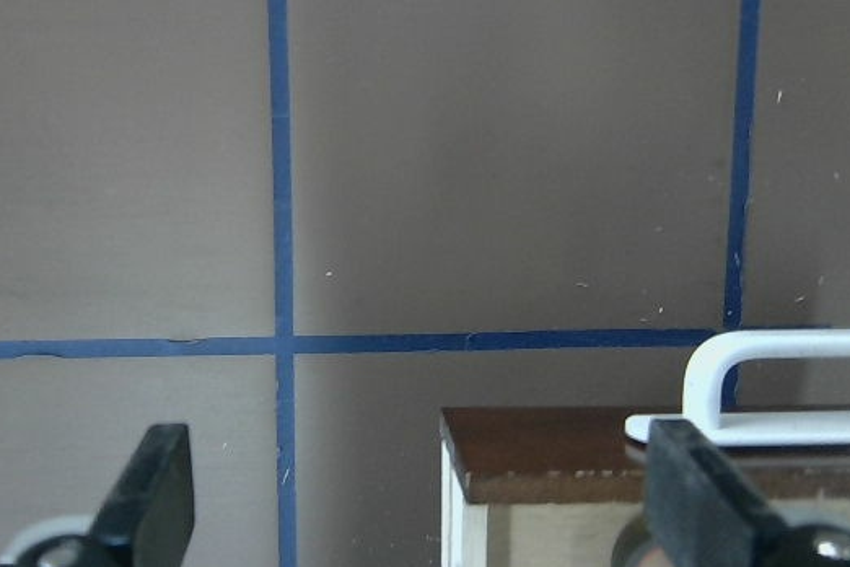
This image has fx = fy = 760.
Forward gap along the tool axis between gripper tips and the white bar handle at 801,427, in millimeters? About 122 mm
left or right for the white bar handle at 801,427 Right
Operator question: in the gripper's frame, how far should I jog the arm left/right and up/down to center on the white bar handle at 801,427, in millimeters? Right 151 mm / down 56 mm
